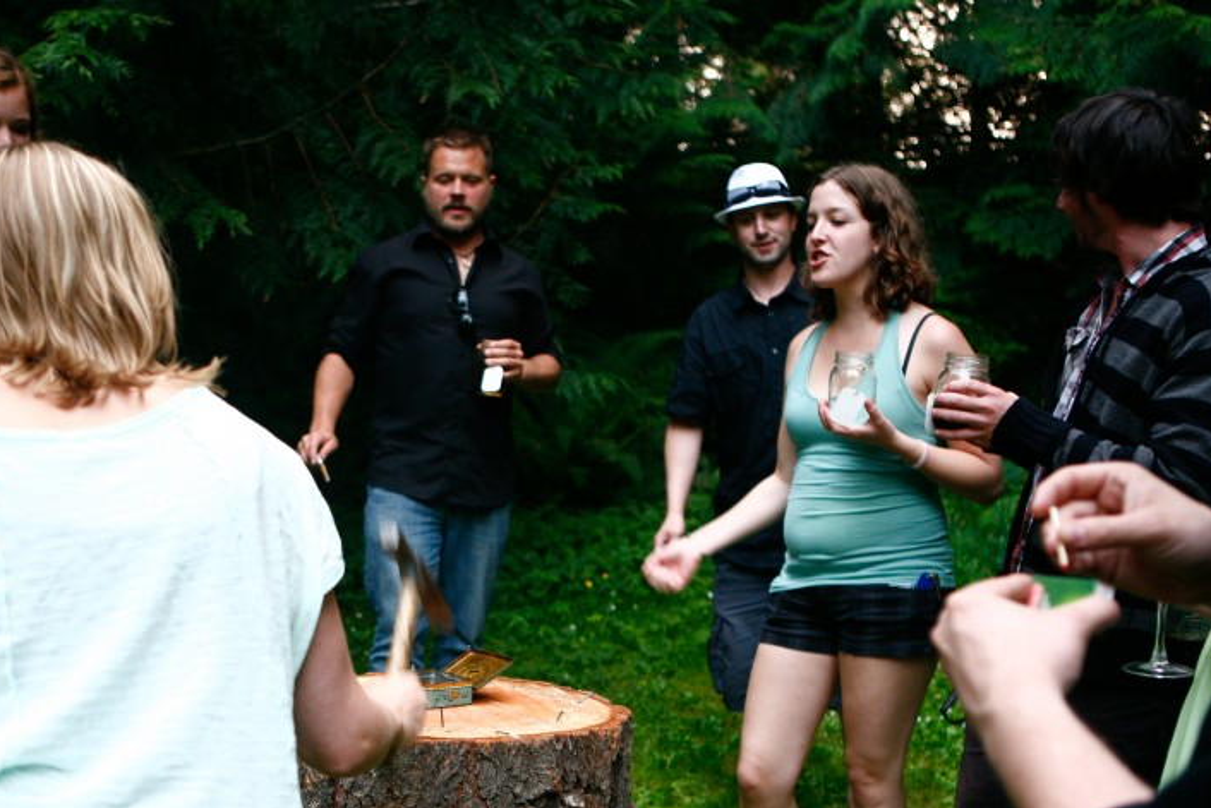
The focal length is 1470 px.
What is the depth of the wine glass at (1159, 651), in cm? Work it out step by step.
Opposite edges: (1160, 603), (1159, 681)
Actual size ≈ 16.0 cm
Size in pixels = √((1160 − 1159)² + (681 − 603)²) = 78 px
Distance from the camera = focal length × actual size ÷ size in pixels = 1470 × 16.0 ÷ 78 = 301.5 cm
